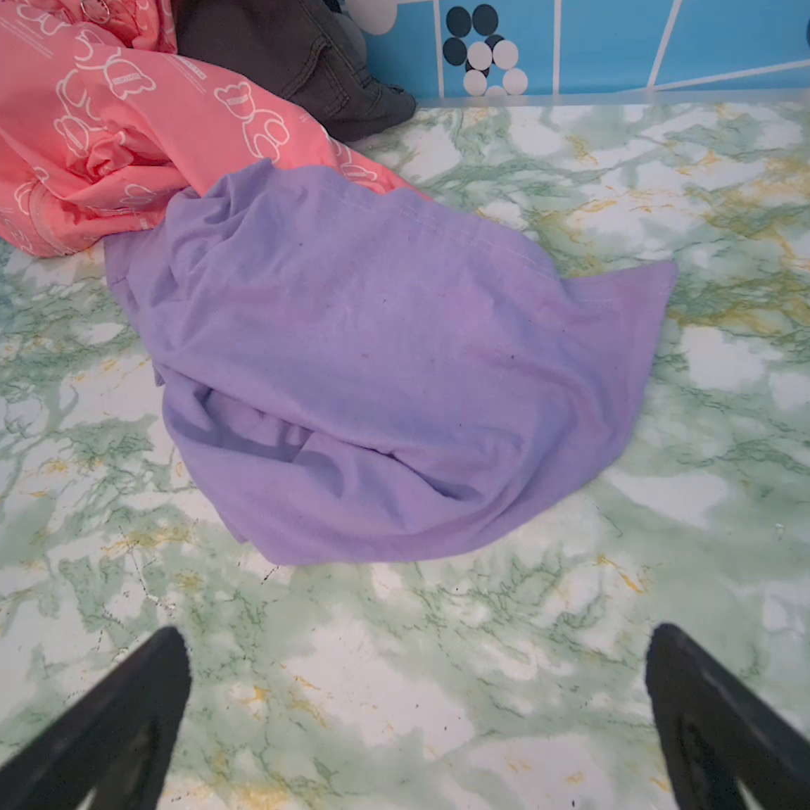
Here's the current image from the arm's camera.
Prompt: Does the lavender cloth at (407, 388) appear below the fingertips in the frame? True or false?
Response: False

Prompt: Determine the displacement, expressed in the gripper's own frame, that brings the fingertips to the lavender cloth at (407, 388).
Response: Right by 0.3cm, down by 6.2cm, forward by 22.3cm

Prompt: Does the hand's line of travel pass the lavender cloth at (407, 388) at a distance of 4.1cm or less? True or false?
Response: False

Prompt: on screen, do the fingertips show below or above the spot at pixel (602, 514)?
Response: Below

